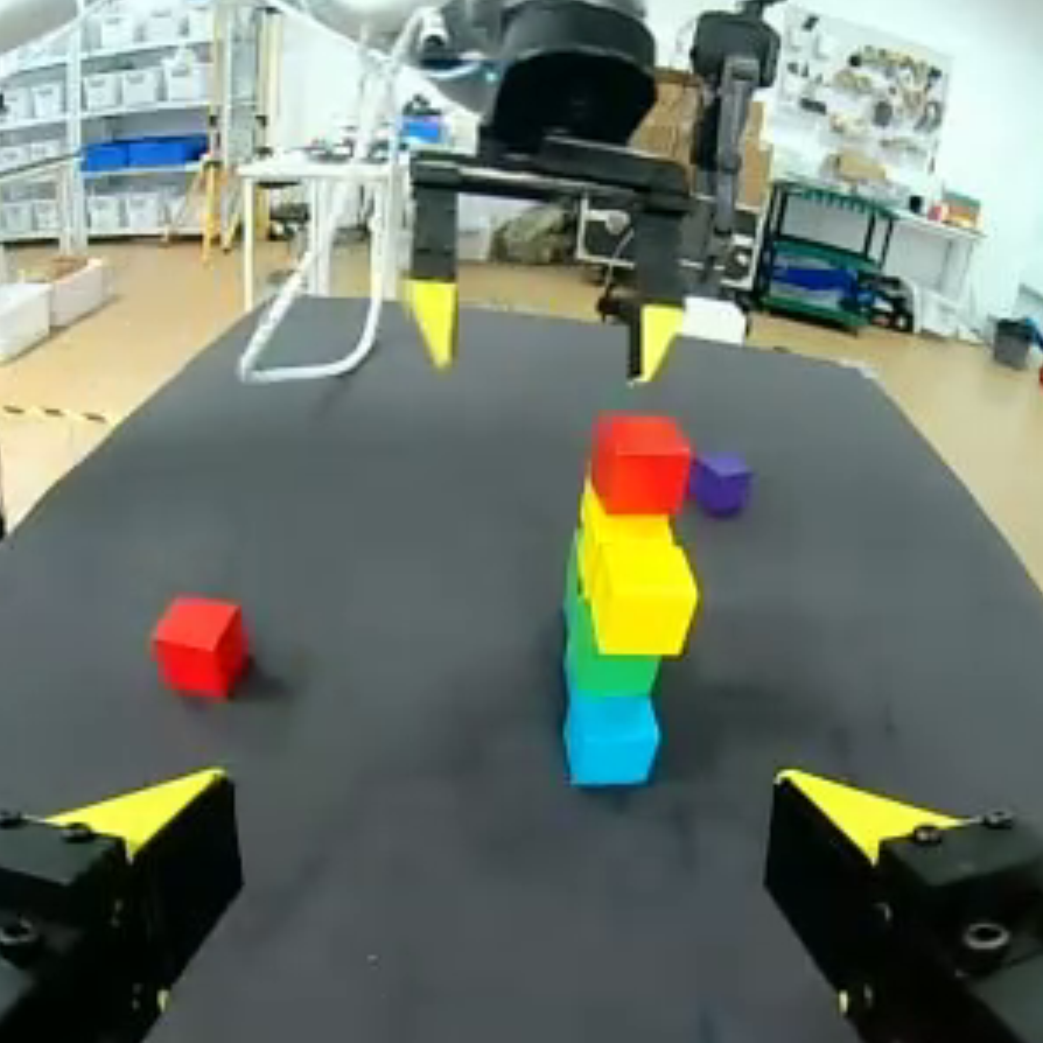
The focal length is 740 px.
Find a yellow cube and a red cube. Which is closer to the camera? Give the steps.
Yellow cube: pixel (642, 600), depth: about 25.3 cm
Red cube: pixel (201, 645), depth: about 28.2 cm
Comparison: 25.3 < 28.2
Closer: yellow cube
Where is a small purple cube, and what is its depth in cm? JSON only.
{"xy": [722, 477], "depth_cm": 45.9}
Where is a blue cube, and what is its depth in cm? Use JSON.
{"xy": [614, 733], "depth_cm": 27.3}
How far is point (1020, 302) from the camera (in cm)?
424.7
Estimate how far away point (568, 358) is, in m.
0.676
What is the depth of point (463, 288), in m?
3.586
